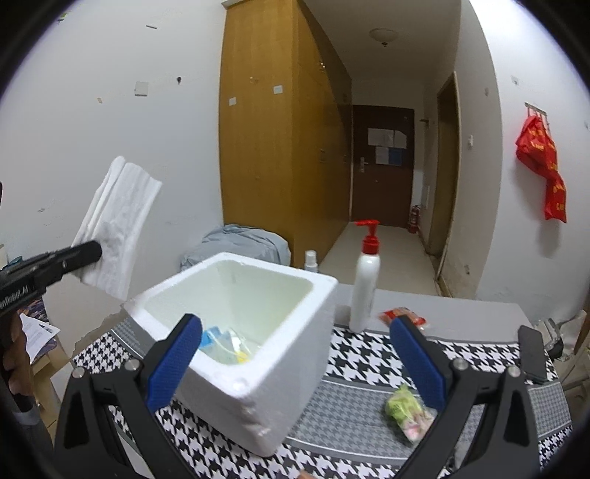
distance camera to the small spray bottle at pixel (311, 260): 0.406 metres
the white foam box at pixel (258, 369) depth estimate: 0.134 metres
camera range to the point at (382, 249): 2.723 metres
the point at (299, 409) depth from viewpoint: 0.221 metres
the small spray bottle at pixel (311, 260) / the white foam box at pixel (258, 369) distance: 0.284 metres
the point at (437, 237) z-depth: 2.388 metres
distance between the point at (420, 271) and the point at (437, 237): 0.616 metres
